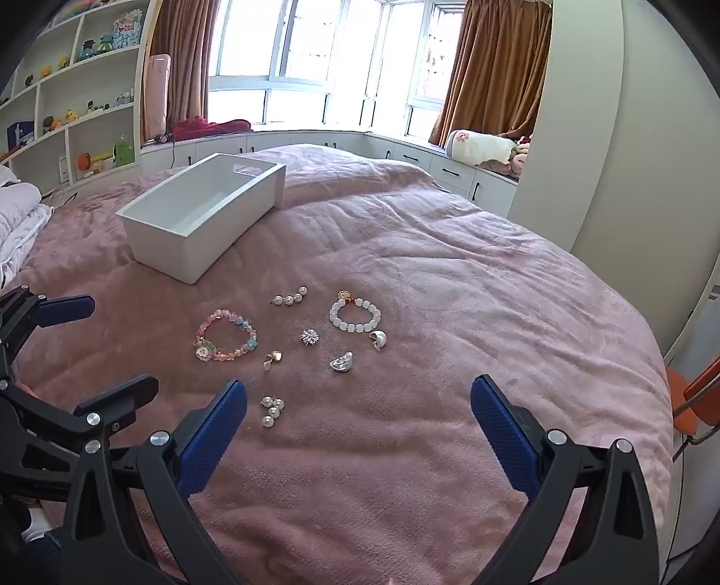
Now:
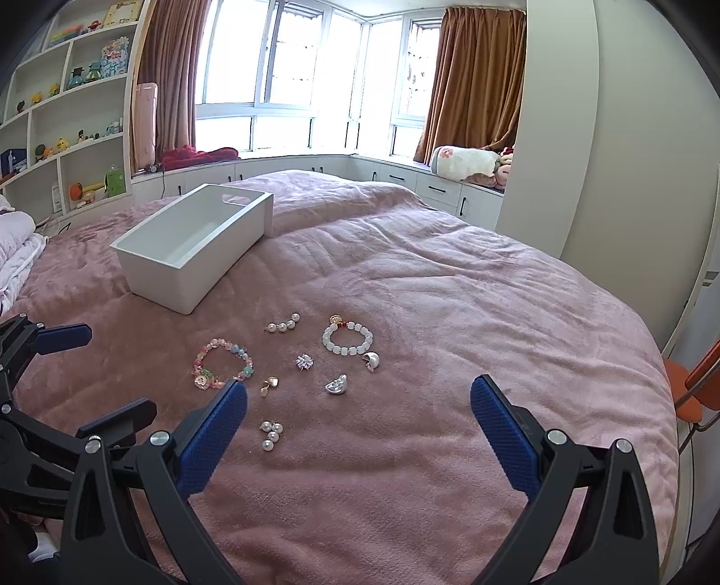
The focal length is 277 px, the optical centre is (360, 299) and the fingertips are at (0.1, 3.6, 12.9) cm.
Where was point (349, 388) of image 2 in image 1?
[354, 366]
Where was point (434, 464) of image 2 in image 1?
[437, 450]
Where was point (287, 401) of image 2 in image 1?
[291, 377]
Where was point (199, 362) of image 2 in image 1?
[202, 333]
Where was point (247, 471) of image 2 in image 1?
[245, 448]
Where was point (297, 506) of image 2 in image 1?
[294, 487]
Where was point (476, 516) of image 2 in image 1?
[475, 507]
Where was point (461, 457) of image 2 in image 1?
[463, 445]
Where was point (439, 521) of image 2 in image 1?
[438, 510]
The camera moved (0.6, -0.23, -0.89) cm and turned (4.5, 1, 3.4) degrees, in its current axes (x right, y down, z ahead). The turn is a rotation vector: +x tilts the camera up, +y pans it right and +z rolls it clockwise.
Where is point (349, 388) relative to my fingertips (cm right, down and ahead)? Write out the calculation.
Match in image 1: (354, 366)
Lens distortion: small
Corrected for the turn = (354, 366) rotated by (-4.5, -1, -3.4) degrees = (354, 390)
Disparity in x = 354 − 349 = 5 px, too small to triangulate
Depth by eye ≈ 30.9 cm
Right of the camera ≈ -1.2 cm
Down from the camera ≈ 10.3 cm
Offset = (right, down, depth) − fingertips = (-1.2, 10.3, 30.9) − (0.1, 3.6, 12.9) = (-1.3, 6.7, 18.0) cm
Between the fingers? no
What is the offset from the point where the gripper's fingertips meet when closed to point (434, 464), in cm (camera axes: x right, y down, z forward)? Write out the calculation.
Match in image 1: (437, 450)
Lens distortion: noticeable, but triangulation still works here
Corrected for the turn = (437, 450) rotated by (-4.5, -1, -3.4) degrees = (445, 474)
Disparity in x = 445 − 434 = 11 px
Pixels from centre = 445 − 360 = 85 px
Depth = (focal length × move right − pixels from centre × move ahead) ÷ disparity = (277 × 0.6 − 85 × (-0.89)) ÷ 11 = (166.2 − (-75.65)) ÷ 11 = 241.85 ÷ 11 = 22.0 cm
Right of the camera ≈ 7.0 cm
Down from the camera ≈ 15.5 cm
Offset = (right, down, depth) − fingertips = (7.0, 15.5, 22.0) − (0.1, 3.6, 12.9) = (6.9, 11.9, 9.1) cm
Between the fingers? no
